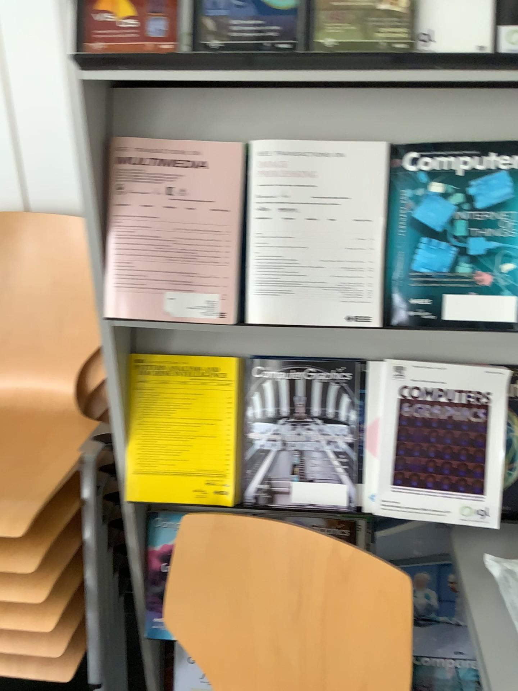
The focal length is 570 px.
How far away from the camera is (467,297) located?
0.86 meters

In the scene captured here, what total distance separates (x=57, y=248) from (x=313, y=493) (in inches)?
29.7

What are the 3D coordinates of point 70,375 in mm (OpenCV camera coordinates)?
(-429, 85, 1312)

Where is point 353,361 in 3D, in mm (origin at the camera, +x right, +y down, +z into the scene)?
(171, 43, 1029)

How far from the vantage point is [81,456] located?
1104 mm

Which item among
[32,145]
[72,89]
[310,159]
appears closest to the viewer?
[310,159]

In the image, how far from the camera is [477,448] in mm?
1008

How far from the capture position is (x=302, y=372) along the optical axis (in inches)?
40.4

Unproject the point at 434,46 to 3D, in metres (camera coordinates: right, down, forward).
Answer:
(0.22, -0.37, 0.72)

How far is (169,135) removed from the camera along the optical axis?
0.91 meters

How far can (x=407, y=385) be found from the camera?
101 cm

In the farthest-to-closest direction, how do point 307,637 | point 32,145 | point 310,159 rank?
point 32,145 → point 307,637 → point 310,159

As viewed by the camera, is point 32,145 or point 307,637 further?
point 32,145

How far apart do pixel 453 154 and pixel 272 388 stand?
1.59 ft

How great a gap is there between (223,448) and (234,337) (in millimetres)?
204

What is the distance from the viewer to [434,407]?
1015 millimetres

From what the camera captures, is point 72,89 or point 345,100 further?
point 72,89

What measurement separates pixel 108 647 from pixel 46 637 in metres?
0.35

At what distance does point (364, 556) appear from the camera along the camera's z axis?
0.92m

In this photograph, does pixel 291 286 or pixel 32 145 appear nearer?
pixel 291 286

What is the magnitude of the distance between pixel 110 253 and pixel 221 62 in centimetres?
33

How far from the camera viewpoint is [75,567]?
43.5 inches

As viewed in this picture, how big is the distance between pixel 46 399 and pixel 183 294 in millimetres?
603
